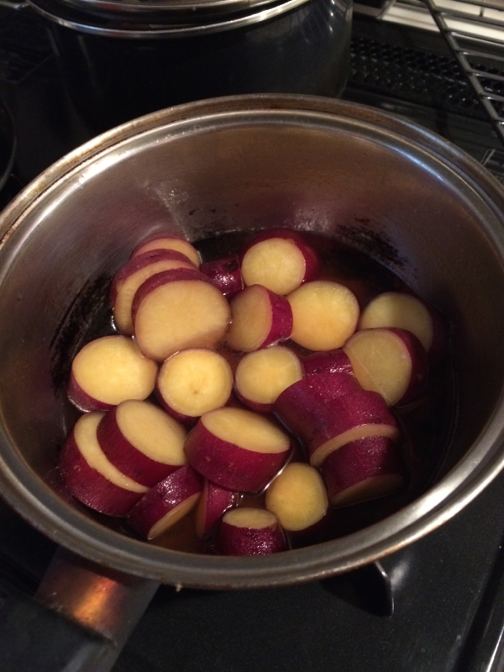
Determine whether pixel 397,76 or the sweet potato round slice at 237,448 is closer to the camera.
The sweet potato round slice at 237,448 sits closer.
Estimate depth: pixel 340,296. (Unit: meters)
Close to 0.386 m.
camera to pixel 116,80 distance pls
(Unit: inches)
That's 14.5 in.
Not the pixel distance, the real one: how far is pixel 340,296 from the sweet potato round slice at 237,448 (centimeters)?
That's roughly 9.8 cm.
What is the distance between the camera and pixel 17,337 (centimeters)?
The camera is 35.1 cm from pixel 17,337.
